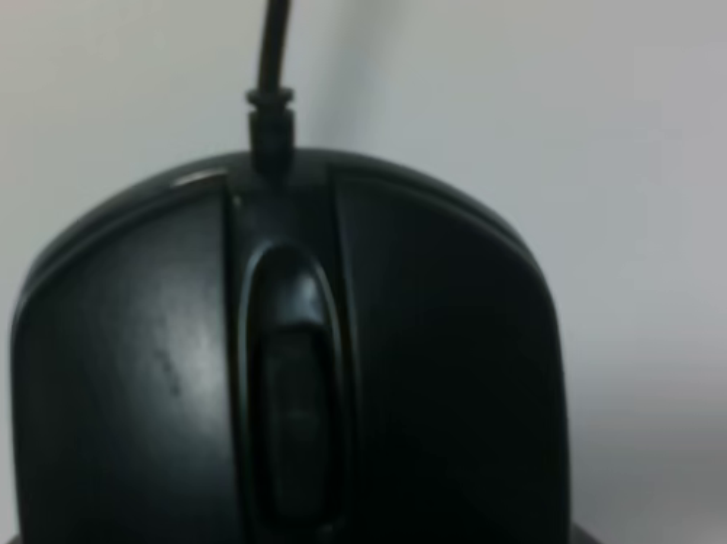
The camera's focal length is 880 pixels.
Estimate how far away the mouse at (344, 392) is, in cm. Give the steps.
Physical size ≈ 6.1 cm
Edge pixels: (12, 392), (563, 392)
Apparent size = 563 - 12 = 551 px
Depth = focal length * physical size / apparent size = 880 * 6.1 / 551 = 9.7 cm
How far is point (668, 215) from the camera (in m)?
0.143
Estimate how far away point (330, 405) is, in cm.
9.2
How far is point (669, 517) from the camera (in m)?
0.170
